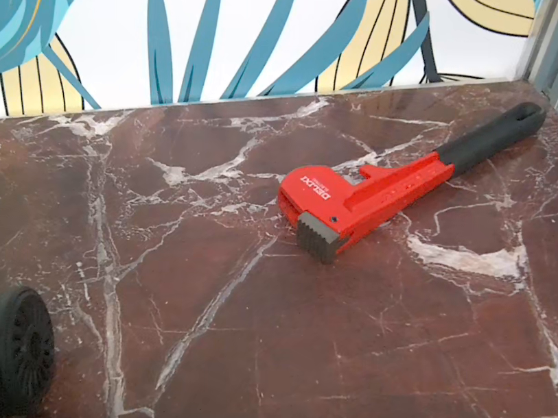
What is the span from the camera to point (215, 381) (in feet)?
0.71

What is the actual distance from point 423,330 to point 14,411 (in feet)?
0.64

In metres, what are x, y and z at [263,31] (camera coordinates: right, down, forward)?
(-0.017, -0.146, 0.426)

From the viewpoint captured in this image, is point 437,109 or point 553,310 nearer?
point 553,310

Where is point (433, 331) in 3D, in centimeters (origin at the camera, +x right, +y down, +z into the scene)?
(7.8, 5.9, 24.1)

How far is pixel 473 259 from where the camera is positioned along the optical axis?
27.8 cm

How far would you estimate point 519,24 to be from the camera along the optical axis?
0.45m

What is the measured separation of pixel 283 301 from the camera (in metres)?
0.25

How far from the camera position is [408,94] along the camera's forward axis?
1.371 ft

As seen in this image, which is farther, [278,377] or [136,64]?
[136,64]

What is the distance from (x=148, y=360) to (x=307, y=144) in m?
0.20

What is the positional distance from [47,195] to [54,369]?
0.15m

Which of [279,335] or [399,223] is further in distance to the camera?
[399,223]

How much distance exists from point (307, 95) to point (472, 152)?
0.15 metres

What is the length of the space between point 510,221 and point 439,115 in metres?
0.12

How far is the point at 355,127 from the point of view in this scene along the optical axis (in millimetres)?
381

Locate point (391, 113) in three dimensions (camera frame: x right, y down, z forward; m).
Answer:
(0.090, -0.071, 0.397)

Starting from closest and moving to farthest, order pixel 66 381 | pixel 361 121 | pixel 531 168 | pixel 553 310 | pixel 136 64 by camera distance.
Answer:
pixel 66 381 < pixel 553 310 < pixel 531 168 < pixel 361 121 < pixel 136 64

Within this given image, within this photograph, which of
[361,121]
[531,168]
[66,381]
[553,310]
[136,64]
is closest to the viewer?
[66,381]

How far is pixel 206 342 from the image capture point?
9.14 inches

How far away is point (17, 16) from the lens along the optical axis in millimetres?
392

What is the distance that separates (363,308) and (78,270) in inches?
6.58

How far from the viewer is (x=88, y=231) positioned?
0.953 feet
